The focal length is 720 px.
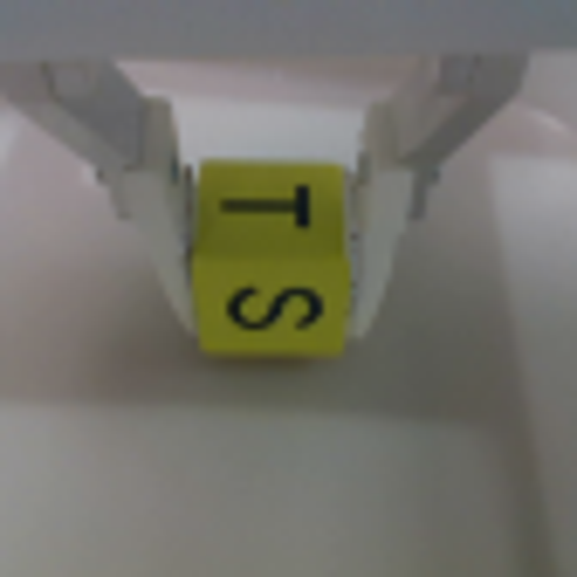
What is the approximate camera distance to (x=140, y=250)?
0.683 ft

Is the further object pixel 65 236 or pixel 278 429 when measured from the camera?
pixel 65 236

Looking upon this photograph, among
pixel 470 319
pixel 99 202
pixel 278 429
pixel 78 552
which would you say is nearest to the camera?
pixel 78 552

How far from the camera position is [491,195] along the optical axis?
229 mm

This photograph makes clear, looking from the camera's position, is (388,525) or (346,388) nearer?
(388,525)

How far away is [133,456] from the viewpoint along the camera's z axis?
167mm

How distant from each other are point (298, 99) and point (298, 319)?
0.369 ft

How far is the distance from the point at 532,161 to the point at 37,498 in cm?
18.0

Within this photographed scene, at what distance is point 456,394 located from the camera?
181 mm

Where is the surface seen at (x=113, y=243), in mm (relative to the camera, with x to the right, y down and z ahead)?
(-53, -13, 210)

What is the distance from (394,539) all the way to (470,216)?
0.347ft

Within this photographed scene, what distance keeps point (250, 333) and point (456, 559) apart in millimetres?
69

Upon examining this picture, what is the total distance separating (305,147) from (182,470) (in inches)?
4.72

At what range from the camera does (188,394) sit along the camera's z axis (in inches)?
7.01

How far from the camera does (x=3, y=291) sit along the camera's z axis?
19.7 cm

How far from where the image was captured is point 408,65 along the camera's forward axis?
0.263 metres

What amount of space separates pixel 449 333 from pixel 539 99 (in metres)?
0.106

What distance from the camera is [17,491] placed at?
0.161m

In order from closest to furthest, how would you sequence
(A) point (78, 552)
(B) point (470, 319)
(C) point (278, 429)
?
(A) point (78, 552), (C) point (278, 429), (B) point (470, 319)

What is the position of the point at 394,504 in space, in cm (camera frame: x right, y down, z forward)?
(2.2, 4.8, 16.2)

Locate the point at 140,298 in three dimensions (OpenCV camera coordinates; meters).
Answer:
(-0.042, 0.003, 0.197)

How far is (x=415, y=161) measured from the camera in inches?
5.92
